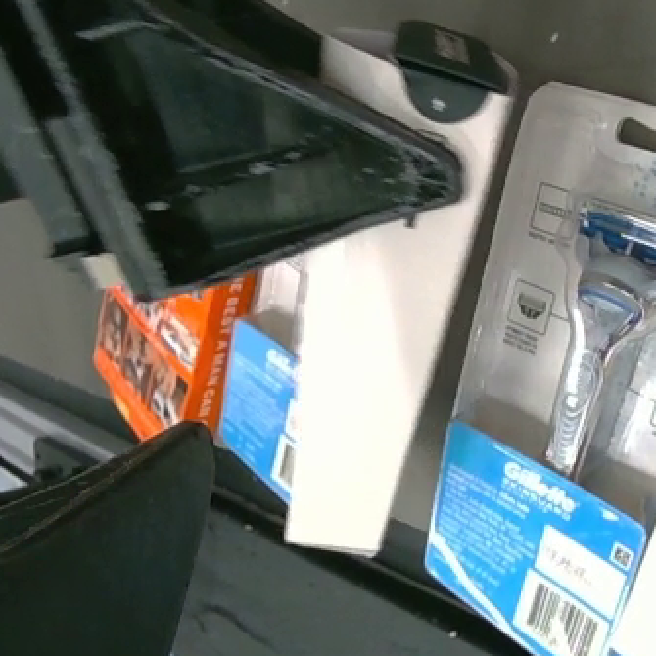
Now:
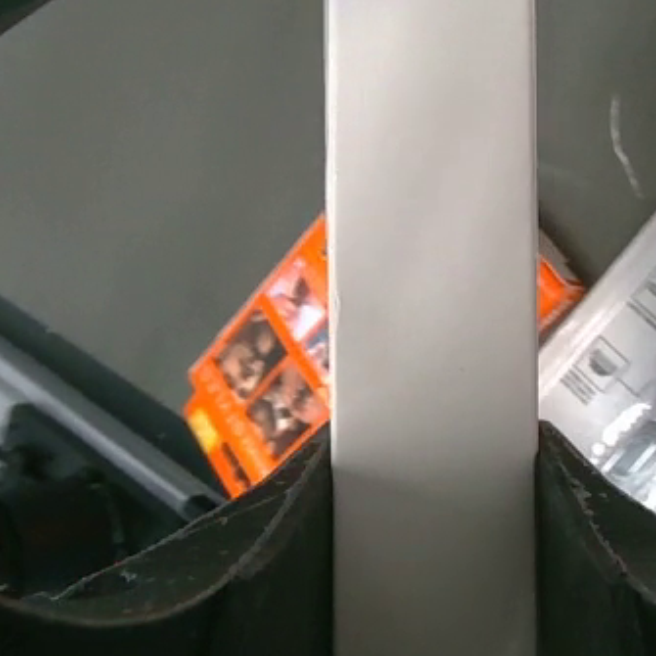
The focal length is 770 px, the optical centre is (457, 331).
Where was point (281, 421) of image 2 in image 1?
[138, 371]
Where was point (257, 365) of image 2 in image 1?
[118, 334]
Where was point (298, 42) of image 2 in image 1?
hidden
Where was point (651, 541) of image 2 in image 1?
on the gripper
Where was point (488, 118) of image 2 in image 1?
out of view
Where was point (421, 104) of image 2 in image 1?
out of view
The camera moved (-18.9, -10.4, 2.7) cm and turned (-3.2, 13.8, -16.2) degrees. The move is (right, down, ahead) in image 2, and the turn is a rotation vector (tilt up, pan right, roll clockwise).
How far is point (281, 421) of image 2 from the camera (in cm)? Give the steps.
Same point in image 1: (138, 371)
Lens distortion: small
Without the rotation = (138, 371) rotated by (3.2, -13.8, 16.2) degrees = (-99, 198)
Disparity in x = -99 - 281 = -380 px
Pixels from centre = -99 - 457 = -556 px
Depth = (focal length · move right - pixels from centre · move ahead) / disparity = (770 · (-18.9) - (-556) · 2.7) / (-380) = (-14553 - (-1501.2)) / (-380) = -13051.8 / (-380) = 34.3 cm
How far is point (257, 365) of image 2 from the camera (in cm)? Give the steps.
Same point in image 1: (118, 334)
Lens distortion: small
Without the rotation = (118, 334) rotated by (3.2, -13.8, 16.2) degrees = (-113, 150)
Disparity in x = -113 - 257 = -370 px
Pixels from centre = -113 - 457 = -570 px
Depth = (focal length · move right - pixels from centre · move ahead) / disparity = (770 · (-18.9) - (-570) · 2.7) / (-370) = (-14553 - (-1539)) / (-370) = -13014 / (-370) = 35.2 cm
